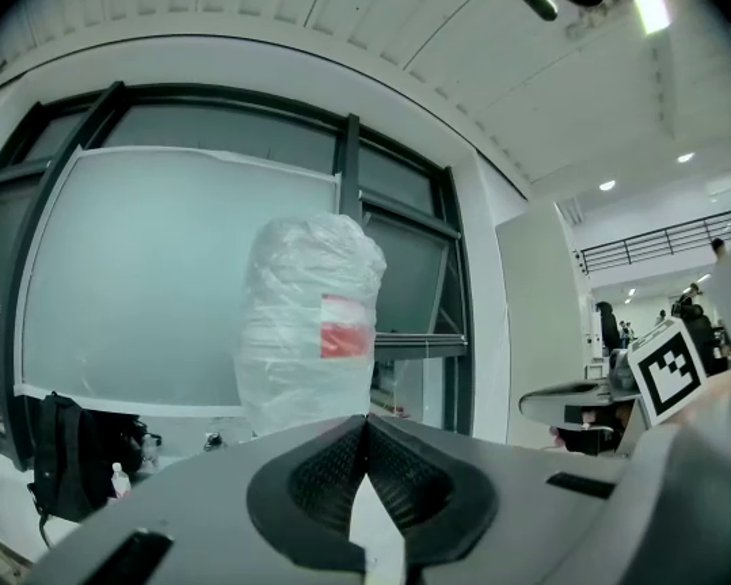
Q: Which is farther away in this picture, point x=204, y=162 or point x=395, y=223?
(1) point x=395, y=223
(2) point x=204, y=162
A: 1
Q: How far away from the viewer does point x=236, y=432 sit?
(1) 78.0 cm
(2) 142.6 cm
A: 1
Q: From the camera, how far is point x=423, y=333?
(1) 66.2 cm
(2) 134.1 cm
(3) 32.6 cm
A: 2
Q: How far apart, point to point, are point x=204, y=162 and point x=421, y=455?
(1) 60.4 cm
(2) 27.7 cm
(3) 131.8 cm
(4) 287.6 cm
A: 3
